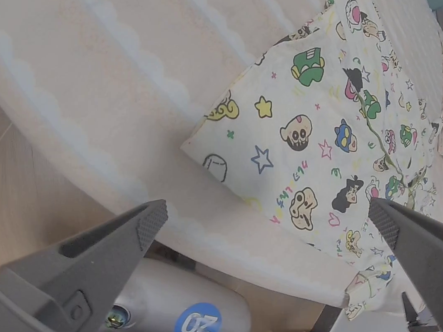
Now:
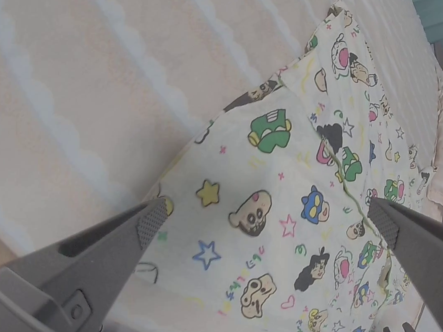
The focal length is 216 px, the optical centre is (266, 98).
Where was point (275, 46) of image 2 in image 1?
[301, 3]
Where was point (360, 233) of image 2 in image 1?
[384, 168]
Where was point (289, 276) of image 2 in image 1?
[328, 194]
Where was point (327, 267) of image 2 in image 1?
[360, 193]
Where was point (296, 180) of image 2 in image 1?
[329, 112]
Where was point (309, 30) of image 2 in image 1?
out of view
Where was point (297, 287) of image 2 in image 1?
[335, 206]
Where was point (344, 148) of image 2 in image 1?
[364, 91]
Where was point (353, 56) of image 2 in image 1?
[363, 14]
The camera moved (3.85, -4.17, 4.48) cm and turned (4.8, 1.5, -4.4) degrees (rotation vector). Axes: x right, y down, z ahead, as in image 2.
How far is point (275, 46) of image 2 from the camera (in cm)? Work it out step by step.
In image 1: (301, 3)
Lens distortion: too large to triangulate
Estimated depth ≈ 23.5 cm
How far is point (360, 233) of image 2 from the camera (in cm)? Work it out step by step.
In image 1: (384, 168)
Lens distortion: too large to triangulate
Estimated depth ≈ 28.1 cm
